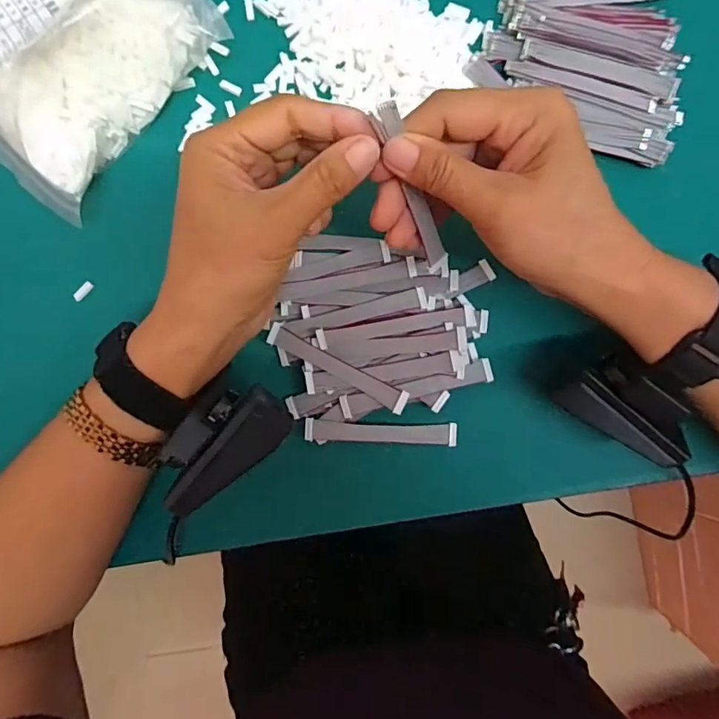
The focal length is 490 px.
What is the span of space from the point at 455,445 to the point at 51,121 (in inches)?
11.67

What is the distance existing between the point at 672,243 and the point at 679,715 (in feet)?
2.892

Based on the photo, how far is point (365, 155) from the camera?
21.1 centimetres

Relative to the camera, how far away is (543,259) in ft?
0.682

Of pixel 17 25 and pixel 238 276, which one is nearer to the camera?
pixel 238 276

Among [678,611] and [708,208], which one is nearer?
[708,208]

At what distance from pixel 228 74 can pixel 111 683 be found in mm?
1250

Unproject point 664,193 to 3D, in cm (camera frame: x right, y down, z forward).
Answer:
(30.6, -16.7, 49.3)

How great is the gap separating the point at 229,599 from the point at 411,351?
15.35 inches

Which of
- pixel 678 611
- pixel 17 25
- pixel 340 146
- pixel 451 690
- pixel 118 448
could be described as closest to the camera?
pixel 340 146

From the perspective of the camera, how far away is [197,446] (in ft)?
0.745

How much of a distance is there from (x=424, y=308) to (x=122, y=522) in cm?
20.5

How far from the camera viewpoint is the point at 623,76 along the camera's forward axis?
0.917ft

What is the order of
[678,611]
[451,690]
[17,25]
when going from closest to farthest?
[17,25] < [451,690] < [678,611]

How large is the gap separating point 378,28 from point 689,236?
37.7cm

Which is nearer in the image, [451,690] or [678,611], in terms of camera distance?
[451,690]

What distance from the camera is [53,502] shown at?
24.1cm

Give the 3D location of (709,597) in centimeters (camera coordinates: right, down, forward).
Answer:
(55.8, 38.0, 78.4)

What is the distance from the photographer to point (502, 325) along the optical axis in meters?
0.289

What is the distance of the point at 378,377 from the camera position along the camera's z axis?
11.32 inches

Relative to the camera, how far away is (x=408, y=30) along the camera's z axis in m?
0.288

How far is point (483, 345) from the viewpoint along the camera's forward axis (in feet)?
0.952

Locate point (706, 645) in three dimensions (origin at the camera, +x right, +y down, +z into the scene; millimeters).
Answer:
(574, 472, 812)
